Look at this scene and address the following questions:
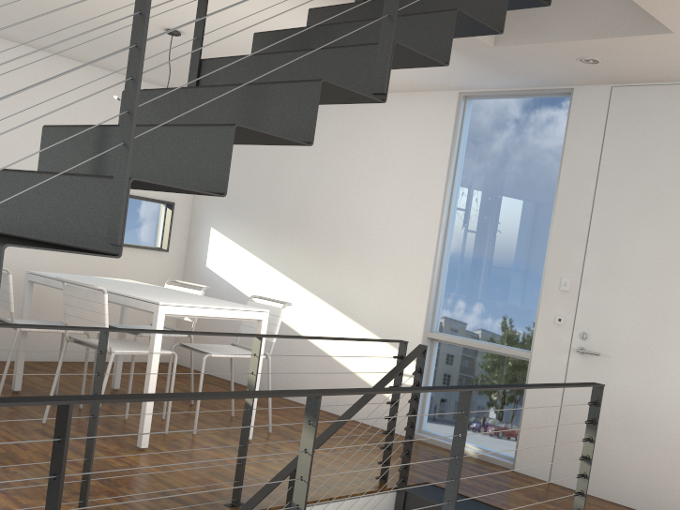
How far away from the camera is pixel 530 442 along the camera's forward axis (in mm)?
4595

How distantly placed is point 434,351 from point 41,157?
10.5 ft

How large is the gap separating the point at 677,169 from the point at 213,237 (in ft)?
12.4

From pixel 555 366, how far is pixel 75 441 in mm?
2547

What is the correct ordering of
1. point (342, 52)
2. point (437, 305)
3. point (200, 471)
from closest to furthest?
point (342, 52) → point (200, 471) → point (437, 305)

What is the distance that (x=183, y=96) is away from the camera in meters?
2.52

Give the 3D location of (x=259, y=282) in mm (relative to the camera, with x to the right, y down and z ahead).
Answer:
(-609, 212, 6338)

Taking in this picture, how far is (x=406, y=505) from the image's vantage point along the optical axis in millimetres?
3927

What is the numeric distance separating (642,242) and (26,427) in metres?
3.28

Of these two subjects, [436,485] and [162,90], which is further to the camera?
[436,485]

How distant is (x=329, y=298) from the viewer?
19.1 ft

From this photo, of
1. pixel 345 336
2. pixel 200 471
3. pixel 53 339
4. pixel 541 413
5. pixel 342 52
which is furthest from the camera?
pixel 53 339

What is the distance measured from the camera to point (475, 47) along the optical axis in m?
4.21

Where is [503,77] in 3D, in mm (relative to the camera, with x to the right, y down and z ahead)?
(919, -996, 4719)

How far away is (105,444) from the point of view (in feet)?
13.3

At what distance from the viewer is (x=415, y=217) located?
17.5 ft

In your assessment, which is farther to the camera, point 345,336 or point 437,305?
point 345,336

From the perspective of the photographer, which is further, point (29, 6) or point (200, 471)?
point (29, 6)

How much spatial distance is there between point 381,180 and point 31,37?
2.46 meters

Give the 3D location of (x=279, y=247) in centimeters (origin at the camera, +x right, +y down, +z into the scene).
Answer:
(-45, -5, 623)

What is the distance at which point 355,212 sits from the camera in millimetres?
5719

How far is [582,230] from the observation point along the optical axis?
452 cm

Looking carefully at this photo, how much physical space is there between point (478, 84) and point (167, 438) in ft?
8.85
